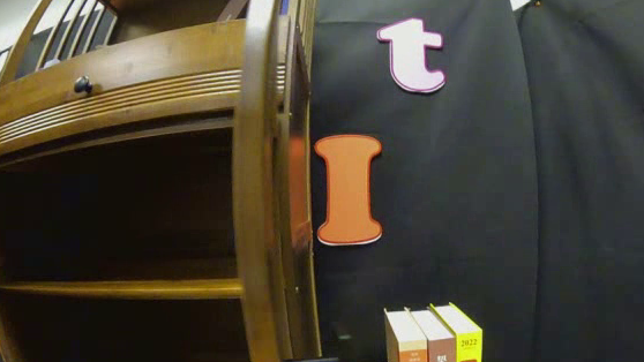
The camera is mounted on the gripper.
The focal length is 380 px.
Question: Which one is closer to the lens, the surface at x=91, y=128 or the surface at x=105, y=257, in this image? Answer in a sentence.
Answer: It looks like the surface at x=91, y=128 is nearer.

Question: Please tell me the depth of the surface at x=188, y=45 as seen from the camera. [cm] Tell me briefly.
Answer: Around 46 cm.

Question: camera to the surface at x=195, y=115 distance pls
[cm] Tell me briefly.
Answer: Maybe 45 cm.

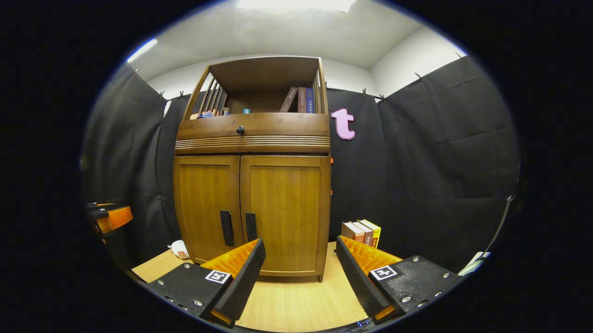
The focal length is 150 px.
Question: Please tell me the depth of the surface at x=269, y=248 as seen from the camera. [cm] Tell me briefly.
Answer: Around 43 cm.

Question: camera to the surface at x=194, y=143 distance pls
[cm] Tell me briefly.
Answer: Maybe 43 cm.

